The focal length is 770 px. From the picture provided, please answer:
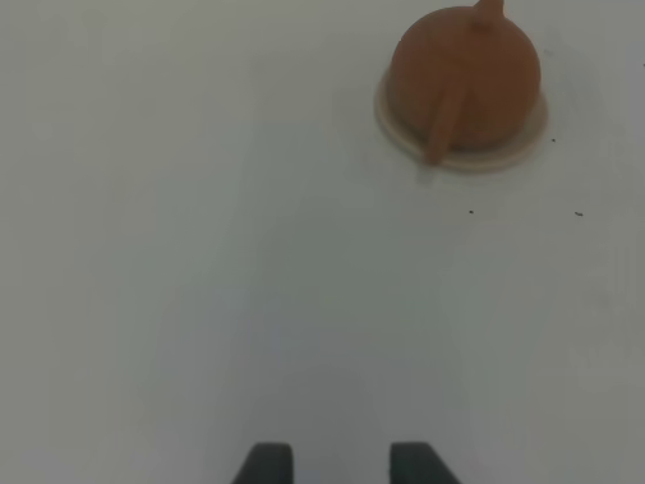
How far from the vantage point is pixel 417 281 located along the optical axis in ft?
1.134

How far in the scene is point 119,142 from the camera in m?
0.386

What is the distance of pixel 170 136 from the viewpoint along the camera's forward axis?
38.9cm

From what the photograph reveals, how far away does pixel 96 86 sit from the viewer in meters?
0.408

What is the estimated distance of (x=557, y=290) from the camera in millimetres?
346

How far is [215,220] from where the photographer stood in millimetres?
361

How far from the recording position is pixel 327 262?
13.78 inches

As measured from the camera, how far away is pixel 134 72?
1.360ft

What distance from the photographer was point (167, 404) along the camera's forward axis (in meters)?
0.309

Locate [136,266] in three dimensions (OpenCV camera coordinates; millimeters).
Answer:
(-83, 11, 346)

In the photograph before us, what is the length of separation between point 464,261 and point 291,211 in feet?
0.272

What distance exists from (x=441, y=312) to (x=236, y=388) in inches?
3.71

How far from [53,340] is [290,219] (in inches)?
4.60

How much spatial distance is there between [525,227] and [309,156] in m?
0.109

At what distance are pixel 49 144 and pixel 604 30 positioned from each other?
308 mm

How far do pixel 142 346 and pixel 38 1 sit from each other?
9.17 inches

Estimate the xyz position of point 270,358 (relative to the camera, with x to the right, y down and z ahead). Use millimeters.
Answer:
(-22, 48, 322)

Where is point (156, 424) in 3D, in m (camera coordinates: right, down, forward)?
(-0.065, 0.072, 0.304)
